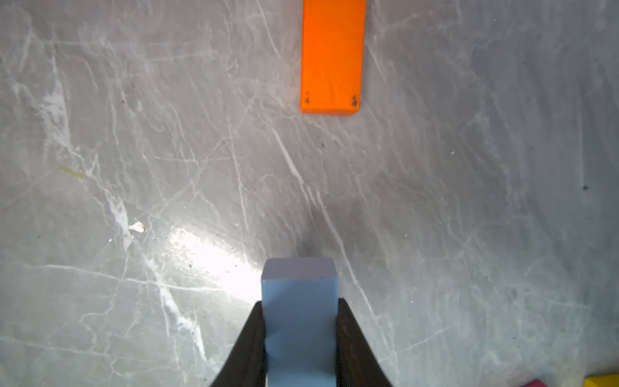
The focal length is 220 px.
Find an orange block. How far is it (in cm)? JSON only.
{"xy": [331, 57], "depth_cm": 10.2}
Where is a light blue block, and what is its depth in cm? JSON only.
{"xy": [299, 318], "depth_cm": 8.3}
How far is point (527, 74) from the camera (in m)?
0.12
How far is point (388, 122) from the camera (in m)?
0.12
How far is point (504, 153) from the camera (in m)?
0.13
